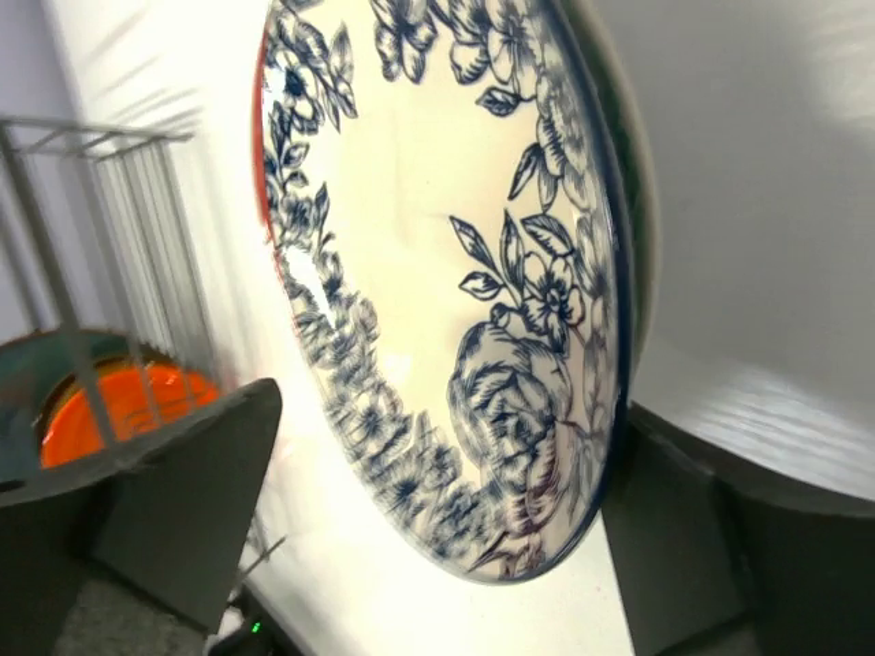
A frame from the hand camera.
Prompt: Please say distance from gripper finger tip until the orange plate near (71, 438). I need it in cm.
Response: Measured at the fingertips, my distance to the orange plate near (71, 438) is 40.6cm.

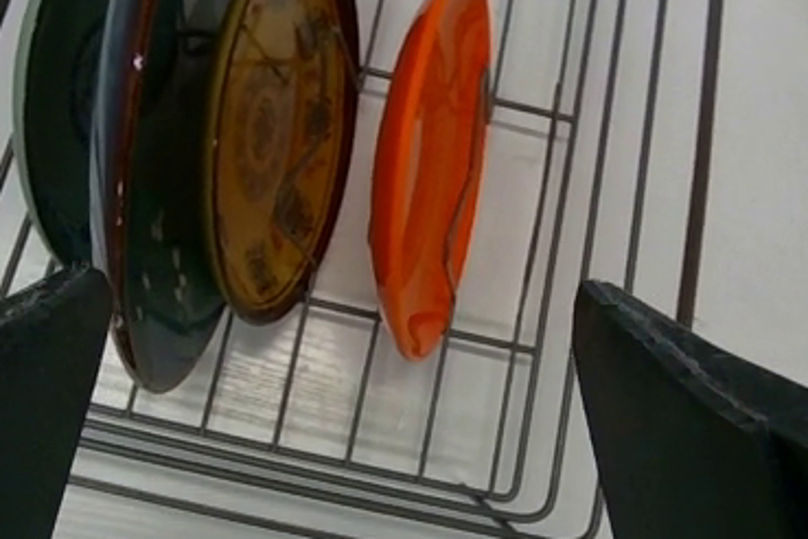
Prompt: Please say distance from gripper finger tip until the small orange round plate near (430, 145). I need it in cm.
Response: Measured at the fingertips, my distance to the small orange round plate near (430, 145) is 13.6cm.

